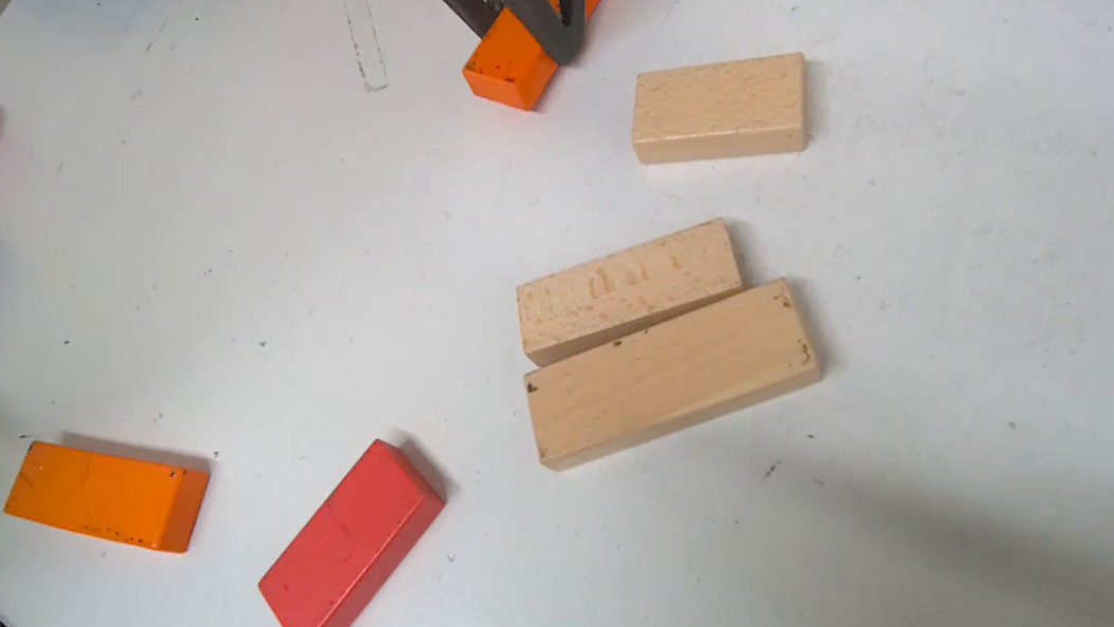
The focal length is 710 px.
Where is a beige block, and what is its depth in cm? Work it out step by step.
Pixel: (708, 112)
Edge pixels: (634, 115), (803, 101)
Size in the image = sqrt((803 - 634)^2 + (115 - 101)^2) = 170 px
Physical size ≈ 5.9 cm
Distance = focal length * physical size / size in the image = 710 * 5.9 / 170 = 24.6 cm
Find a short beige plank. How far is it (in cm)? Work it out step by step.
Pixel: (722, 358)
Edge pixels: (534, 428), (805, 327)
Size in the image = sqrt((805 - 534)^2 + (428 - 327)^2) = 289 px
Physical size ≈ 9.0 cm
Distance = focal length * physical size / size in the image = 710 * 9.0 / 289 = 22.1 cm
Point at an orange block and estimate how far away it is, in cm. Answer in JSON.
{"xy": [117, 498], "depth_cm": 28.4}
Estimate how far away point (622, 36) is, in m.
0.301
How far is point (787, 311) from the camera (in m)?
0.219
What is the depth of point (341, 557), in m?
0.238
